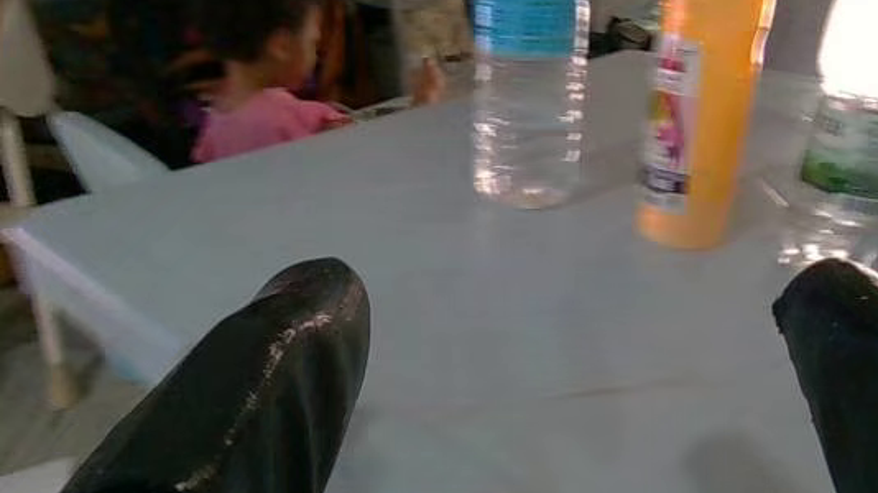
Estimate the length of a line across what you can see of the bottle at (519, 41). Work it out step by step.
True size ≈ 6.4 cm
Endpoints: (477, 41), (587, 41)
Apparent size = 587 - 477 = 110 px
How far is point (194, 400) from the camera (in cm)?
6.4
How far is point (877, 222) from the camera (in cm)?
31.2
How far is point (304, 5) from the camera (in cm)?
99.1
